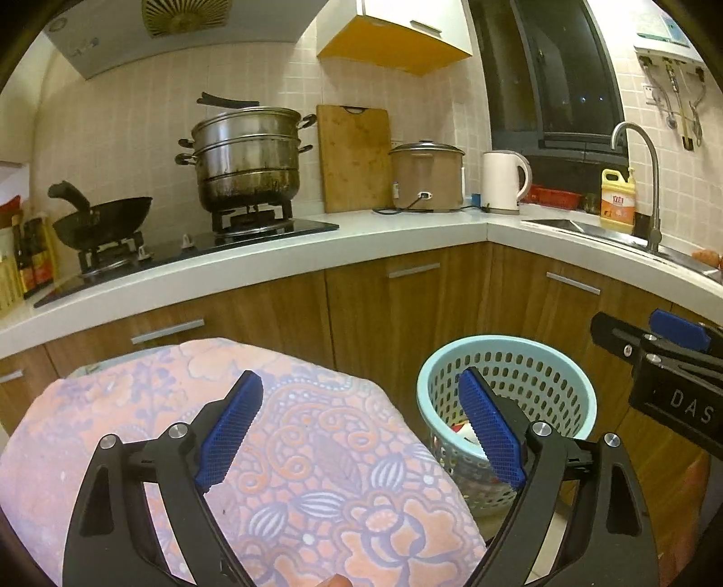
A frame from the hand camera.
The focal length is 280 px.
Q1. Taking the floral cloth at <253, 451> as the closer one, how much farther is the spot at <260, 173>, in centimeters? Reply in plain English.
A1. Roughly 36.1 centimeters farther from the camera.

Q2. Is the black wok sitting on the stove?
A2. Yes, the black wok is on the stove.

Q3. Need depth of the spot at <477, 396> from the camera. I need it in centimeters. Reply in plain English.
A3. It's about 9.3 centimeters away.

Q4. I want to know how far the spot at <260, 173> is from the floral cloth at <253, 451>. I need it in centimeters. Reply in plain English.
A4. Close to 57.0 centimeters.

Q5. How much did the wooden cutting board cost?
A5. The photo doesn't show what the cutting board cost, so I can't tell.

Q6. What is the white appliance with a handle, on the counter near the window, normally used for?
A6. Boiling water

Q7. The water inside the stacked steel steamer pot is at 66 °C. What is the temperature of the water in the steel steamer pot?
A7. 66 °C

Q8. camera to the spot at <152, 154> distance pls
I need it in centimeters. Reply in plain English.
A8. About 64.5 centimeters.

